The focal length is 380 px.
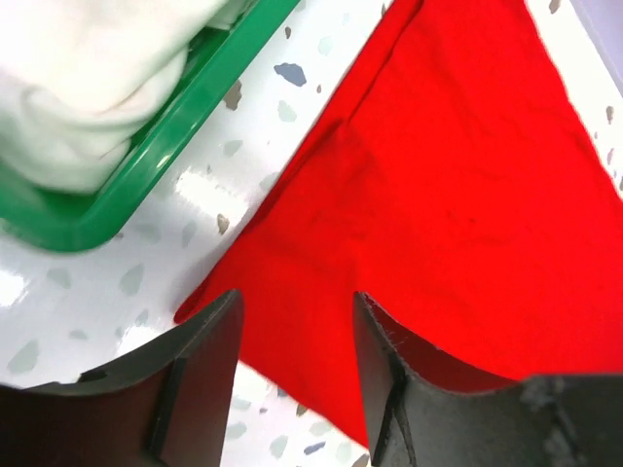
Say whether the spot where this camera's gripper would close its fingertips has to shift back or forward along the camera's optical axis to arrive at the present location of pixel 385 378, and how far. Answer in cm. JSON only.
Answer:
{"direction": "back", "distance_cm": 6.6}

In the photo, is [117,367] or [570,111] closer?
[117,367]

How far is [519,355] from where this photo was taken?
34.6 centimetres

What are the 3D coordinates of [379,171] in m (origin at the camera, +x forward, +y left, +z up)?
(0.249, -0.040, 0.043)

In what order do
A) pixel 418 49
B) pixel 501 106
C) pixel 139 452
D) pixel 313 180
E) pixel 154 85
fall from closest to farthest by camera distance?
pixel 139 452
pixel 154 85
pixel 313 180
pixel 418 49
pixel 501 106

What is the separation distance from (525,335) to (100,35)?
1.251 ft

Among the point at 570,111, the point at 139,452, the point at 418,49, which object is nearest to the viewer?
the point at 139,452

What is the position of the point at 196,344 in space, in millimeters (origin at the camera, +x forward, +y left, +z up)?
(91, 29, -26)

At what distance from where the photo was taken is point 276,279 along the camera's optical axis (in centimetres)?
22.6

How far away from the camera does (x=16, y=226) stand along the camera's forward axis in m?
0.117

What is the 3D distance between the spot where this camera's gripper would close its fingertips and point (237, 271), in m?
0.076

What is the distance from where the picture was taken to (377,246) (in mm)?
256

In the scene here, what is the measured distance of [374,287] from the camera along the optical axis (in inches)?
10.23

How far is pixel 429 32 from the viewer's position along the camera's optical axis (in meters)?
0.251

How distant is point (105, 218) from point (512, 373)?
356 mm

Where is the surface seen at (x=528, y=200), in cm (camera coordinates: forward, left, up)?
(32.2, -18.0, 3.1)

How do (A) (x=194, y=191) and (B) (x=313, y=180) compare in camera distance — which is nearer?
(A) (x=194, y=191)

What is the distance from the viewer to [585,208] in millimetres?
364

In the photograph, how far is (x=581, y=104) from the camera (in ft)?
1.119

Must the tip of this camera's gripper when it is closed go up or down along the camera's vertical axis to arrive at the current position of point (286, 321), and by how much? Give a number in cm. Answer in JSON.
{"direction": "down", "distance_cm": 2.7}

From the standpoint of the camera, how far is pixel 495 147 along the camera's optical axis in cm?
29.6

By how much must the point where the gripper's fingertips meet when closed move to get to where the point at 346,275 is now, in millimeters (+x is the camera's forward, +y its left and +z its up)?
(99, -27, -1)

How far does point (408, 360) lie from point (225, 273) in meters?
0.147

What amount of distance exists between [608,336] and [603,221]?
0.135 m

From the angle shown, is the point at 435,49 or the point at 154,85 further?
the point at 435,49

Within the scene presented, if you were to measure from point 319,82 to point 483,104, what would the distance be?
138 mm

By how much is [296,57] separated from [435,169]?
0.124 meters
